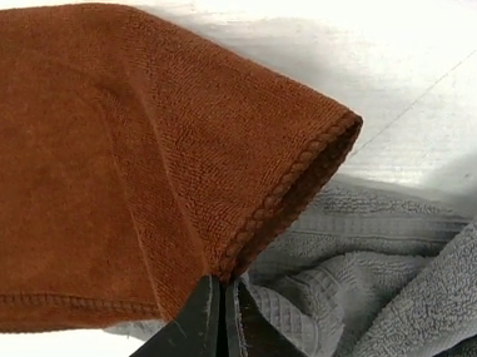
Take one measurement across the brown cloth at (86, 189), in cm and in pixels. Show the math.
Physical span ≈ 14.2 cm
Edge pixels: (76, 6), (94, 327)
Span in pixels = √((94 - 76)² + (327 - 6)²) = 322 px
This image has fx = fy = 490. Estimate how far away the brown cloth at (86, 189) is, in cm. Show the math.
Depth = focal length · physical span / span in pixels = 490 · 14.2 / 322 = 21.6 cm
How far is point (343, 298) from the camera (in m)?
0.203
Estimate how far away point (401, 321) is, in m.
0.194
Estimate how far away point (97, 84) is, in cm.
20.1
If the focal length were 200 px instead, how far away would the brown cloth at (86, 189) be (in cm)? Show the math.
Depth = focal length · physical span / span in pixels = 200 · 14.2 / 322 = 8.8 cm
